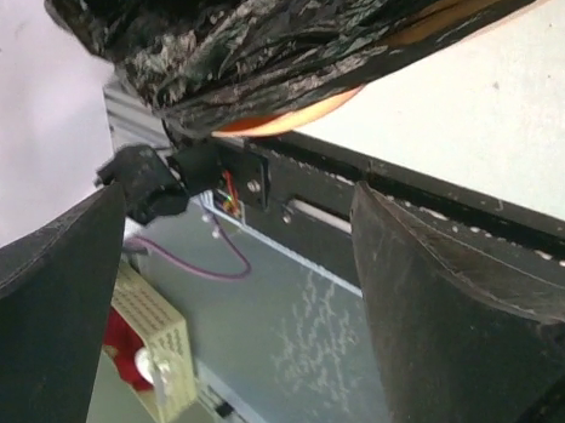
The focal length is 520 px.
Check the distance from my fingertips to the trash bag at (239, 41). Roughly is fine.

6 cm

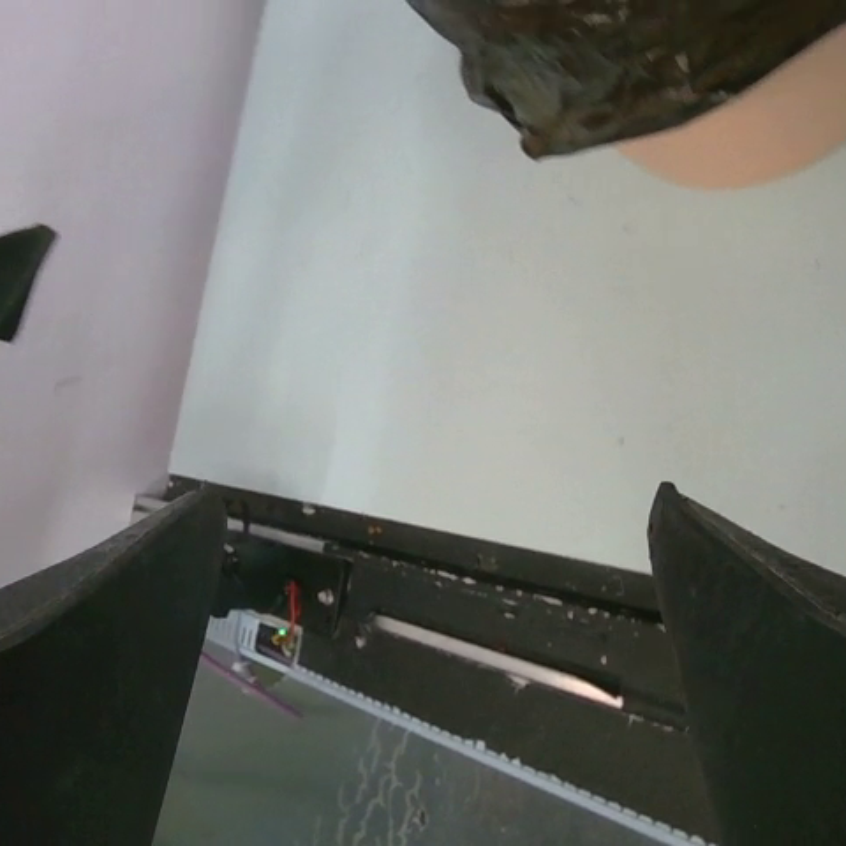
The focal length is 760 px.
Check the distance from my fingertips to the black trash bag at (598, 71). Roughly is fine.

29 cm

